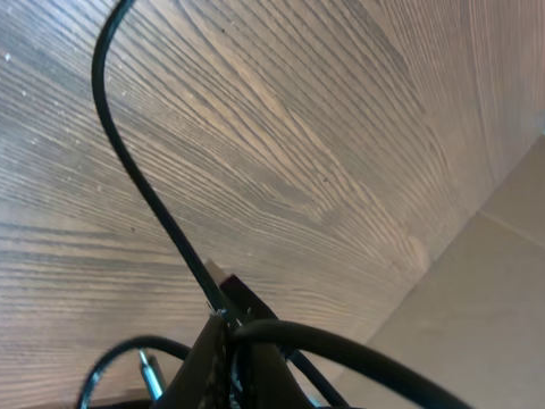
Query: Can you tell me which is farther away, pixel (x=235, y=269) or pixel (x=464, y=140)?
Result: Pixel (x=464, y=140).
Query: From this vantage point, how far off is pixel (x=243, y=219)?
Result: 37.0 cm.
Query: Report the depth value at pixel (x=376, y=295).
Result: 75.7 cm.
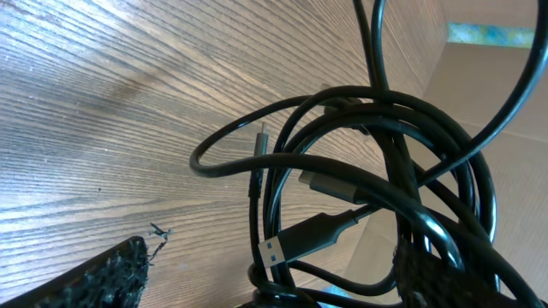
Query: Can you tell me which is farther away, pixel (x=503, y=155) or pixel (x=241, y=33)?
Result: Pixel (x=503, y=155).
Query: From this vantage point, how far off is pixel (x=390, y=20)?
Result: 52.0 cm.
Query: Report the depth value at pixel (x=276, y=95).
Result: 37.6 cm.
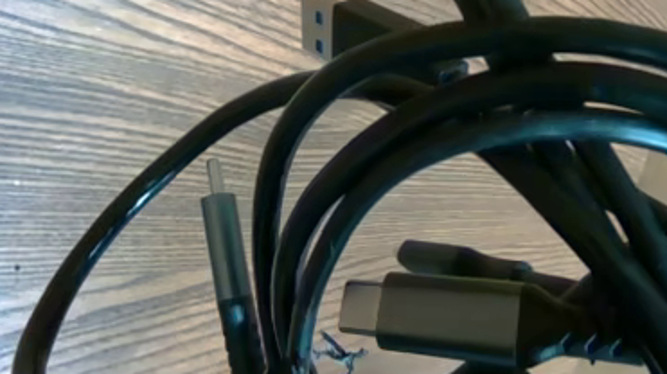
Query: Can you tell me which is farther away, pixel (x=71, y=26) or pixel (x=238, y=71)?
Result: Pixel (x=238, y=71).
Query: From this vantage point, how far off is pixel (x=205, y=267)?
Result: 33.7 cm.
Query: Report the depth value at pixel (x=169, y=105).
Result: 29.3 cm.
